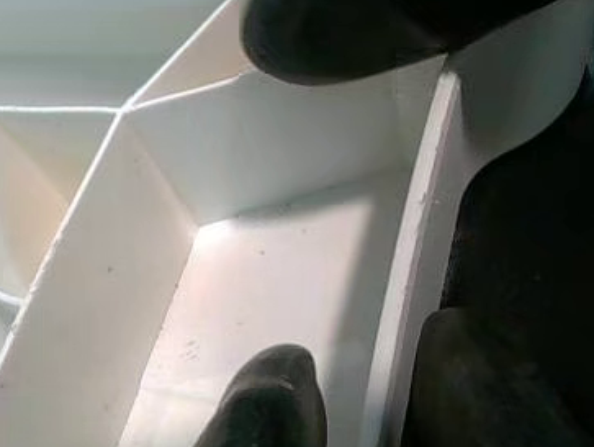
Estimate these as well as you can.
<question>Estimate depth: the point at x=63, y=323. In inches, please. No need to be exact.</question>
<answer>5 in</answer>
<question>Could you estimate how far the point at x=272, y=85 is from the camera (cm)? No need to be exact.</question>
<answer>13 cm</answer>
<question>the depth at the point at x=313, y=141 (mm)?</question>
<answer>142 mm</answer>
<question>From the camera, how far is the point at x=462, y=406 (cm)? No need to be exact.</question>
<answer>7 cm</answer>
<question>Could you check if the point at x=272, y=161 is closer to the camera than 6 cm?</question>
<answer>no</answer>
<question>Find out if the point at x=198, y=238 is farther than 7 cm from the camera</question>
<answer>yes</answer>
